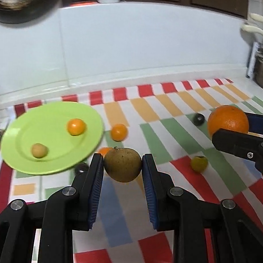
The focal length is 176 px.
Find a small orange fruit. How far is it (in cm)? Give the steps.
Pixel: (76, 126)
Opposite edges: (66, 127), (86, 127)
Span in the image = 86 - 66 = 20 px
Real span: about 3.8 cm
Distance = focal length * real span / span in the image = 176 * 3.8 / 20 = 33.4 cm
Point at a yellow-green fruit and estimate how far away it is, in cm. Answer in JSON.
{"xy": [199, 163], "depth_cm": 24.8}
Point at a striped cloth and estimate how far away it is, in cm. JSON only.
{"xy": [224, 224], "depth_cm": 5.5}
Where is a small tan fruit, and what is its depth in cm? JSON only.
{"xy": [39, 150], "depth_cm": 27.2}
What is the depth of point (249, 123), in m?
0.142
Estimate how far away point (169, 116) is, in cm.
38.8
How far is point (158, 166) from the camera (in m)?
0.271
